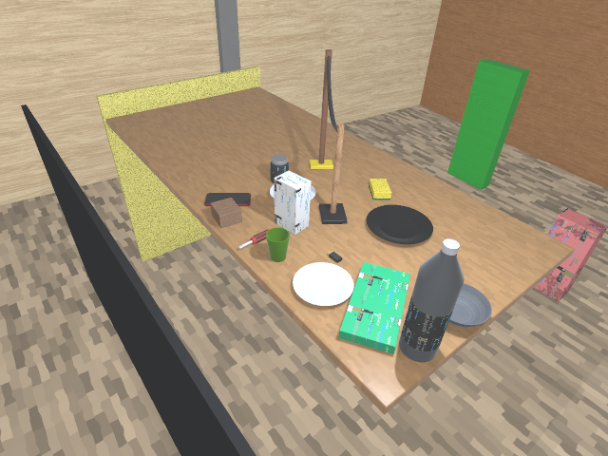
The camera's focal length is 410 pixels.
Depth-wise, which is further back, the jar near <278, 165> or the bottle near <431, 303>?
The jar.
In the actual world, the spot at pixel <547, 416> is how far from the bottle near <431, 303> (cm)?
approx 142 centimetres
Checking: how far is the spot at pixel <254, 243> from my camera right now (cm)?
122 centimetres, roughly.
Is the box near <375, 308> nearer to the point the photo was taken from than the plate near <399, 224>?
Yes.
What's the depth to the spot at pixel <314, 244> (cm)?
It's about 124 centimetres away.
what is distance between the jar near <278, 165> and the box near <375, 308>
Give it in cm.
Close to 67 centimetres.
